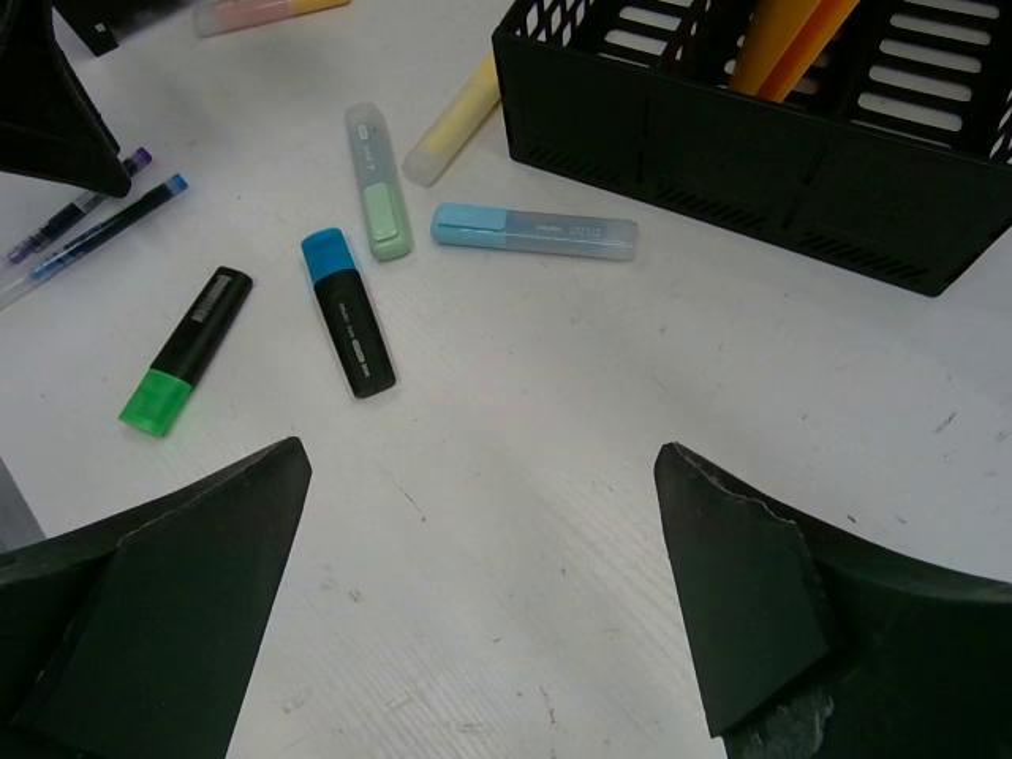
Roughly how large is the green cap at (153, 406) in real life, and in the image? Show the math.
Actual size ≈ 3.2 cm
Edge pixels: (140, 428), (173, 376)
Size in the image = √((173 − 140)² + (428 − 376)²) = 62 px
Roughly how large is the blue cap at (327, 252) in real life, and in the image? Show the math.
Actual size ≈ 2.5 cm
Edge pixels: (305, 261), (347, 246)
Size in the image = √((347 − 305)² + (261 − 246)²) = 45 px
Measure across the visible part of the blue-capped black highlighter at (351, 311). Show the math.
Actual size ≈ 2.6 cm
Edge pixels: (326, 320), (371, 304)
Size in the image = √((371 − 326)² + (320 − 304)²) = 48 px
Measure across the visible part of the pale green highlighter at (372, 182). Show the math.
Actual size ≈ 2.3 cm
Edge pixels: (359, 185), (396, 177)
Size in the image = √((396 − 359)² + (185 − 177)²) = 38 px
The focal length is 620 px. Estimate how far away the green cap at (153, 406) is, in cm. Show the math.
Distance from the camera = focal length × actual size / size in the image = 620 × 3.2 / 62 = 32.0 cm
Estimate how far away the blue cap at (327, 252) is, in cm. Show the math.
Distance from the camera = focal length × actual size / size in the image = 620 × 2.5 / 45 = 34.4 cm
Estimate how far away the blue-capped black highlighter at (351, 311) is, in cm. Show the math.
Distance from the camera = focal length × actual size / size in the image = 620 × 2.6 / 48 = 33.6 cm
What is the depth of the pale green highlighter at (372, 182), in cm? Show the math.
Distance from the camera = focal length × actual size / size in the image = 620 × 2.3 / 38 = 37.5 cm
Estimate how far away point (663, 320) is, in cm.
33.3
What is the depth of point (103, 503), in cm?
33.0
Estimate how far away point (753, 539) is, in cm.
9.5
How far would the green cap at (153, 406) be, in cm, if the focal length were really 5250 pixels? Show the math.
Distance from the camera = focal length × actual size / size in the image = 5250 × 3.2 / 62 = 271.0 cm
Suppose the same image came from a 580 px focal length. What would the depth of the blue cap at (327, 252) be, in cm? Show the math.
Distance from the camera = focal length × actual size / size in the image = 580 × 2.5 / 45 = 32.2 cm
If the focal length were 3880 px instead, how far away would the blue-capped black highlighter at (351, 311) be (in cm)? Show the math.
Distance from the camera = focal length × actual size / size in the image = 3880 × 2.6 / 48 = 210.2 cm
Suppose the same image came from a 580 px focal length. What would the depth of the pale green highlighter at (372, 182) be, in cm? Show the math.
Distance from the camera = focal length × actual size / size in the image = 580 × 2.3 / 38 = 35.1 cm
